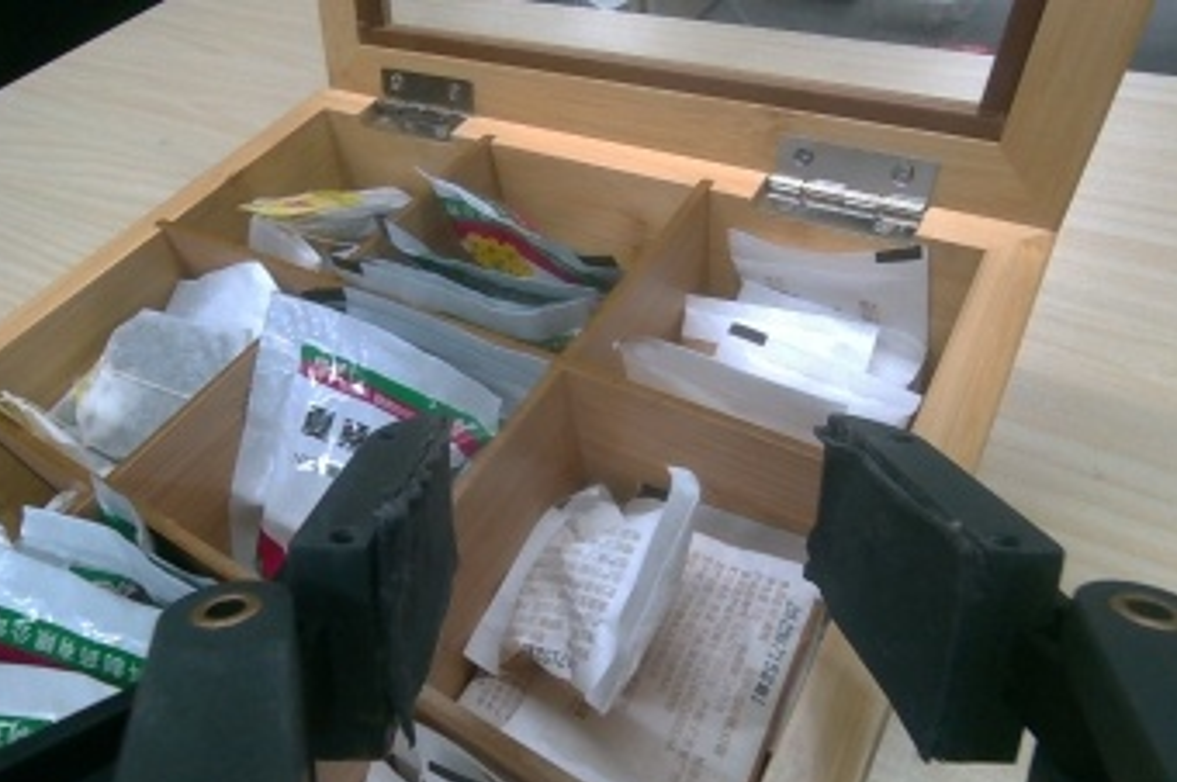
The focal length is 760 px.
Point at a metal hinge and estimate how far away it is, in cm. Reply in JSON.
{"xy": [849, 188], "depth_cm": 18.3}
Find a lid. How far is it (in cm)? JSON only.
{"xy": [624, 74], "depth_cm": 20.3}
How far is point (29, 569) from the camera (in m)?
0.136
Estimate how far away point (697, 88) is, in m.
0.194
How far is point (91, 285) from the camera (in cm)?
20.4
